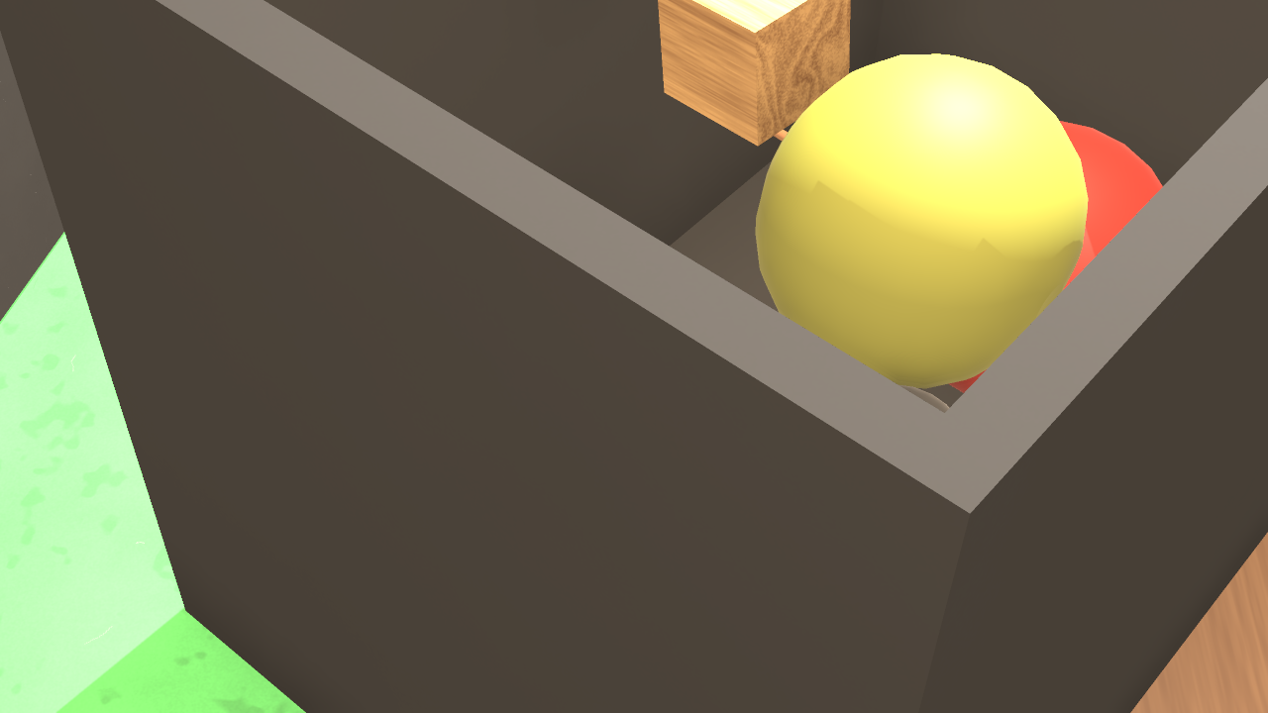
does the camera sit more than 7.4 inches from the spot at pixel (487, 356)
a. Yes b. No
a
what is distance of the spot at pixel (729, 192) to the camera
a. 82 inches b. 11 inches c. 22 inches d. 42 inches
c
Has the spot at pixel (1015, 309) got more than 32 inches of space between it and the camera?
a. Yes b. No
b
Of the two, the spot at pixel (1191, 329) and the spot at pixel (106, 341), which one is farther back?
a. the spot at pixel (1191, 329) b. the spot at pixel (106, 341)
b
how far away is the spot at pixel (487, 356) from the spot at pixel (729, 192)
a. 8 inches b. 12 inches
b
Camera-to-spot at pixel (270, 322) range?
a. 12 inches b. 7 inches
a
Work out how far the spot at pixel (1214, 262) is from the camera's viewpoint.
a. 10 inches b. 6 inches c. 16 inches
a
